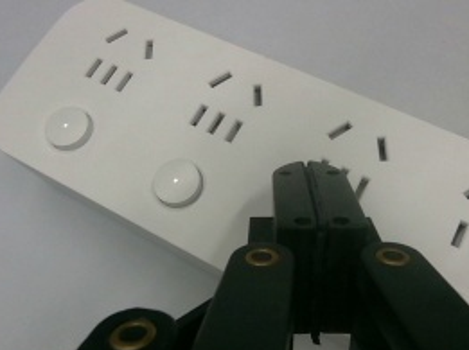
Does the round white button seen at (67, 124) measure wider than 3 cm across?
No
